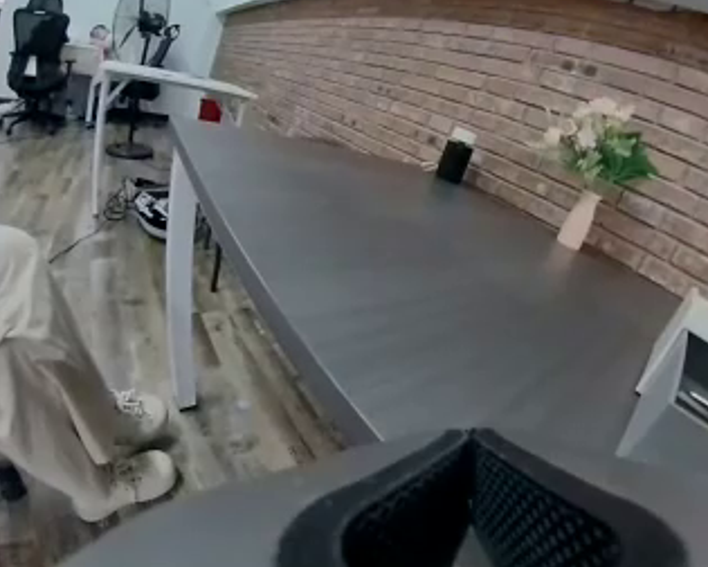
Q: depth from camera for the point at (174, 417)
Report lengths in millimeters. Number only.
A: 939
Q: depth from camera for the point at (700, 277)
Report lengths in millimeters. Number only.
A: 499
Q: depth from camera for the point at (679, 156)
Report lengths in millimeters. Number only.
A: 503
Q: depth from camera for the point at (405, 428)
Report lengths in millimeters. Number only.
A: 151
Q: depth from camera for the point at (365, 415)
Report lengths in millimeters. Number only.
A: 153
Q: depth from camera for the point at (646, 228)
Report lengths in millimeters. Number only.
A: 593
